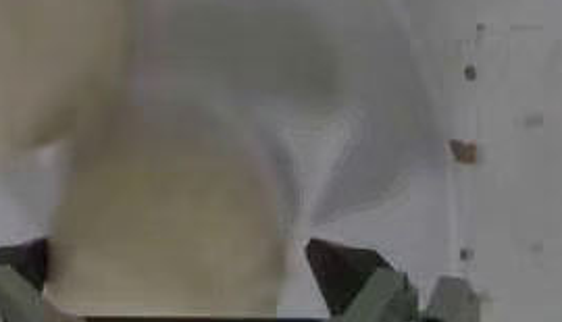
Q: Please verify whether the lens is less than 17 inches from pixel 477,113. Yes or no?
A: Yes
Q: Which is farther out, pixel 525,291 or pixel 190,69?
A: Pixel 525,291 is farther.
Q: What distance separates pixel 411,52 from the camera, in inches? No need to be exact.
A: Close to 10 inches.
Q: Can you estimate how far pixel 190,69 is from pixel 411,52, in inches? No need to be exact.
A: They're about 3 inches apart.
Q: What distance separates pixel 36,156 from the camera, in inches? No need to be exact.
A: Approximately 9 inches.
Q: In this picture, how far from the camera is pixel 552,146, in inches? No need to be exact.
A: I'd say 11 inches.
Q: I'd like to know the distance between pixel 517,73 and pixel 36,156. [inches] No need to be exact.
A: roughly 7 inches
